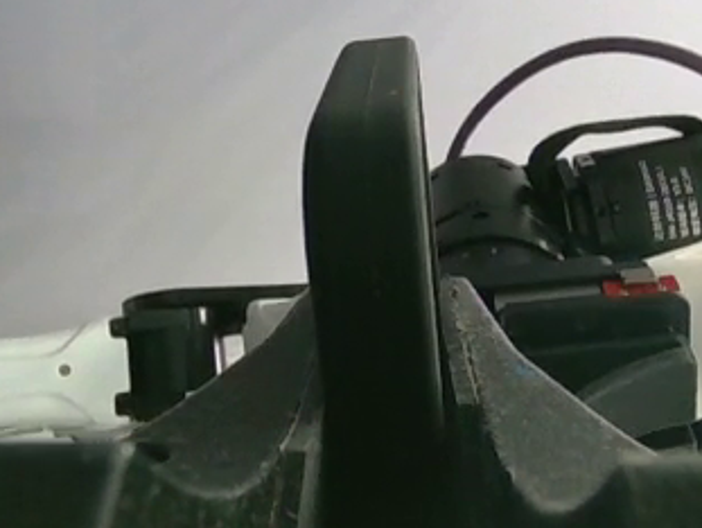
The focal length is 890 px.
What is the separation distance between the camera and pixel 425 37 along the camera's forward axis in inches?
29.23

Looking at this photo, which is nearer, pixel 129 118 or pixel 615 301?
pixel 615 301

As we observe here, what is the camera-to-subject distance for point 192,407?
90 mm

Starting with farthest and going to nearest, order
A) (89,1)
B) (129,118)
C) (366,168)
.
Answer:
1. (129,118)
2. (89,1)
3. (366,168)

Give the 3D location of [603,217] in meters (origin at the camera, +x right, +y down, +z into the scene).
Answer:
(0.087, -0.016, 0.298)

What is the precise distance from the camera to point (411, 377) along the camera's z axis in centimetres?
9.7

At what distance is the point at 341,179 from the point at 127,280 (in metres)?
0.772

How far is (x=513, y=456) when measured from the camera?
7.5cm

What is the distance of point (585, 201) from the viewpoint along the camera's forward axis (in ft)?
0.997

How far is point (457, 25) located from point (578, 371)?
1.867 feet

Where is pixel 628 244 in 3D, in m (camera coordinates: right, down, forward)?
(0.094, -0.006, 0.293)

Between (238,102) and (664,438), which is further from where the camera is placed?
(238,102)

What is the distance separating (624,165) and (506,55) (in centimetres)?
49.1

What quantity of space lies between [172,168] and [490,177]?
50.2 centimetres

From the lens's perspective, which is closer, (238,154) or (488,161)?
(488,161)

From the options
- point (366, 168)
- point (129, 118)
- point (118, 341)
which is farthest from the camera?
point (129, 118)

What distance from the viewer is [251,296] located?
595 millimetres

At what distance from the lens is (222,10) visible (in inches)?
27.41

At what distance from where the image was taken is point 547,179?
335 mm

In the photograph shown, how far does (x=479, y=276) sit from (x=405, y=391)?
151 millimetres

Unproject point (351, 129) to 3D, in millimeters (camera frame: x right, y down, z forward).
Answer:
(0, -15, 99)

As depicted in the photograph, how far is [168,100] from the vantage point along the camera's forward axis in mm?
736

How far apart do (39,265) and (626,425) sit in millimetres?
686
